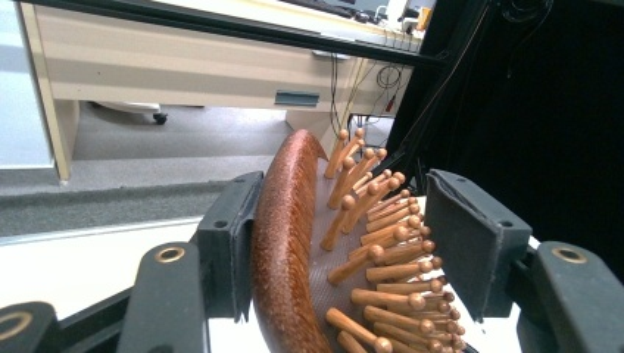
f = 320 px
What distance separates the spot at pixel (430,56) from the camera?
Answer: 1.20 metres.
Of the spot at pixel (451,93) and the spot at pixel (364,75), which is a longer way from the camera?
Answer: The spot at pixel (364,75).
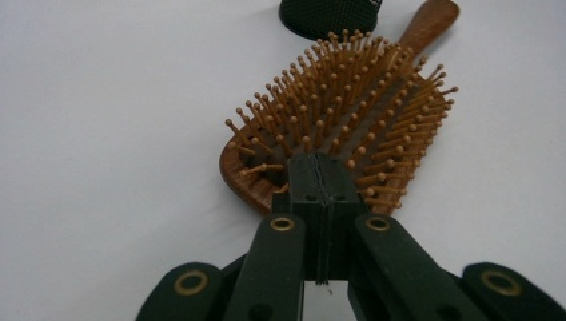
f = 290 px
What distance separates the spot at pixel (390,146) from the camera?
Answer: 0.12 metres.
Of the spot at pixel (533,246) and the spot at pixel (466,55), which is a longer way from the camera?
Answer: The spot at pixel (466,55).
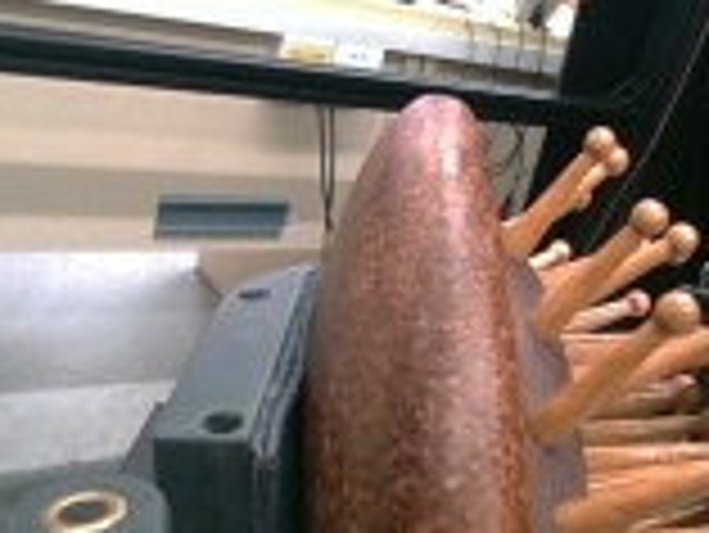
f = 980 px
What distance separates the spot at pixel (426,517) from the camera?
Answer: 0.07 metres.
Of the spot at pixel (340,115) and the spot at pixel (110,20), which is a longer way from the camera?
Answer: The spot at pixel (340,115).
